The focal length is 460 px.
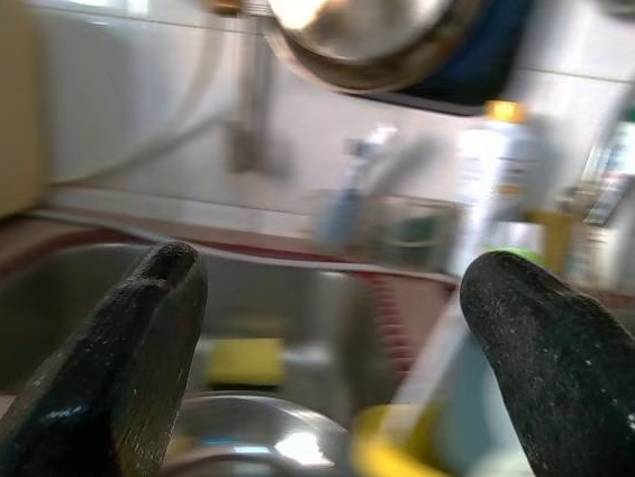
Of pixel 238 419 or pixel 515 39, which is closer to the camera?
pixel 238 419

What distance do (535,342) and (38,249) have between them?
1.891ft

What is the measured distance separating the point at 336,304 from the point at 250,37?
36.3 centimetres

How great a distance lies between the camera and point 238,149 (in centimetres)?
57.2

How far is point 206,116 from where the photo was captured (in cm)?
62.8

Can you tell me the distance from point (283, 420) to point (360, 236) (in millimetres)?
372

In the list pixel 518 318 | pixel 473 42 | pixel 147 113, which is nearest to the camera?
pixel 518 318

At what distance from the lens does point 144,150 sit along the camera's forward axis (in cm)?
64.2

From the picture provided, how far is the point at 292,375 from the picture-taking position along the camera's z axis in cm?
61.1

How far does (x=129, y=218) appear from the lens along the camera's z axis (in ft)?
2.174

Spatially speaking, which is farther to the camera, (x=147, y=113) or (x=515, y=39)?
(x=147, y=113)

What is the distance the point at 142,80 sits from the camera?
616 mm

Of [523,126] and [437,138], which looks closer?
[523,126]

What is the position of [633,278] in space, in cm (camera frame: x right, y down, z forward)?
(43.4, 5.5, 63.5)

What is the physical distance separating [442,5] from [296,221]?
33.4 cm

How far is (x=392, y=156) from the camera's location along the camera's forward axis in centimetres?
64.5

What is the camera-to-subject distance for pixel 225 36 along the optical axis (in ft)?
1.975

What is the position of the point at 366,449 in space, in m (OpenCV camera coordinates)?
(0.024, 0.102, 0.222)

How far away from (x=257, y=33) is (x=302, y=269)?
31.7cm

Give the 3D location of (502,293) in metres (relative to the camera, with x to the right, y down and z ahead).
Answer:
(0.036, 0.011, 0.089)

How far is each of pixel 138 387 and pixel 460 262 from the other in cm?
57.2

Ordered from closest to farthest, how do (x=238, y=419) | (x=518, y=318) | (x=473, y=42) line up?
(x=518, y=318)
(x=238, y=419)
(x=473, y=42)

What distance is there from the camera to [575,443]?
0.220ft
